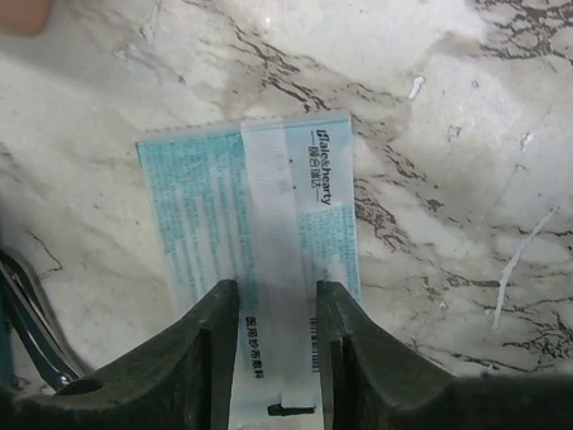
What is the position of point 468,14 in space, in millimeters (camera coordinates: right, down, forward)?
(49, -54, 133)

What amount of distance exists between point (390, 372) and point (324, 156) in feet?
0.257

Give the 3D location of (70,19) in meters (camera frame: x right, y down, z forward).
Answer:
(-0.058, -0.053, 0.136)

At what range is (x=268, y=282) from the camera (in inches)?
6.14

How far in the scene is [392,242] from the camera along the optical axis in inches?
5.96

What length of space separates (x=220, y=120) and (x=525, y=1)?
0.291 ft

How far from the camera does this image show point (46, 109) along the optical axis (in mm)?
143

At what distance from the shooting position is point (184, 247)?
153 mm

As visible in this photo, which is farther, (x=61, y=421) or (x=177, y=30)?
(x=177, y=30)

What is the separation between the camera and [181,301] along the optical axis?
158 mm

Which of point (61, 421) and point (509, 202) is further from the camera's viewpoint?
point (509, 202)

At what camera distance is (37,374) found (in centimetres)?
16.7

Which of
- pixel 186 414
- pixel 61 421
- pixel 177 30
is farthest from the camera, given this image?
pixel 177 30

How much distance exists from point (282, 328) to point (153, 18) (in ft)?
0.325

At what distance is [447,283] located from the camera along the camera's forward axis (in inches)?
6.09

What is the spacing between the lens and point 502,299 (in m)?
0.156

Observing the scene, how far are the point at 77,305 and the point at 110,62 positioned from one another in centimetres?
7.6

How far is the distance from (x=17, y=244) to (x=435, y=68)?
0.135 meters

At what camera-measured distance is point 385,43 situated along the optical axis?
0.445 feet

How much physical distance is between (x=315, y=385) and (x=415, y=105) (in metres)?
0.096

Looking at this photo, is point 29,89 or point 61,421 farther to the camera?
point 29,89

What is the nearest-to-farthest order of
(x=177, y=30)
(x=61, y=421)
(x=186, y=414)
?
1. (x=61, y=421)
2. (x=186, y=414)
3. (x=177, y=30)

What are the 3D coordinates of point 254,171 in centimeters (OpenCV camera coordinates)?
(-0.9, -1.3, 14.6)
